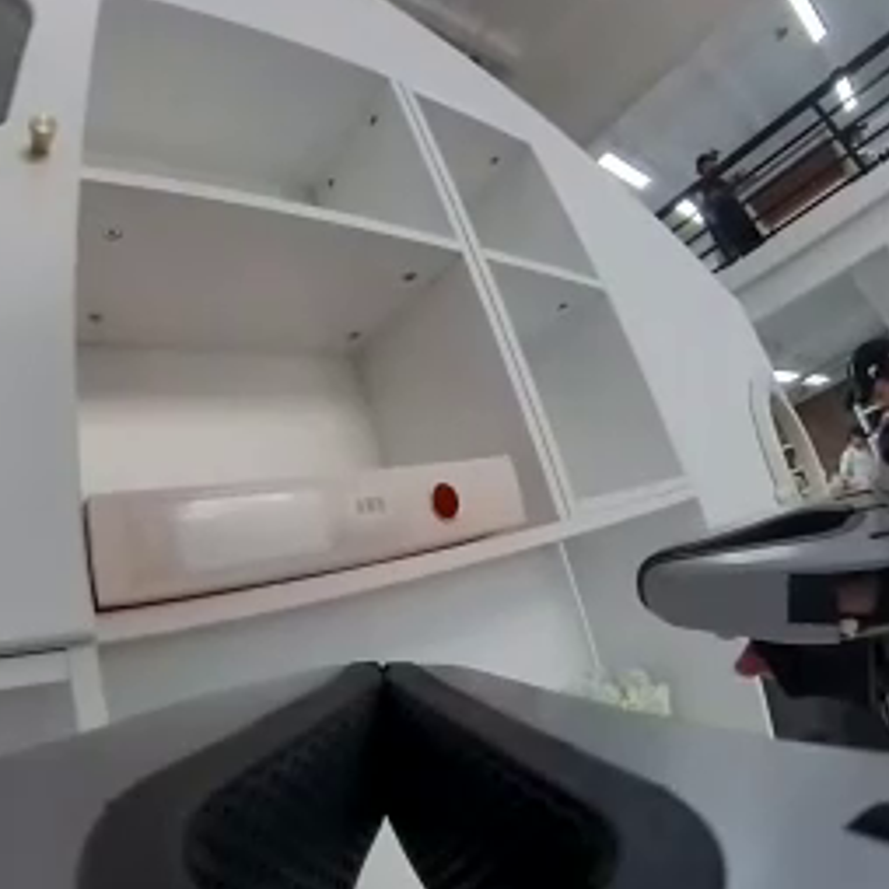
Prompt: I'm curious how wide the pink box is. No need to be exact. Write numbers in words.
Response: fifty-five millimetres

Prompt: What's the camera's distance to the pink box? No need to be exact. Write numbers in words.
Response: two hundred ninety-five millimetres

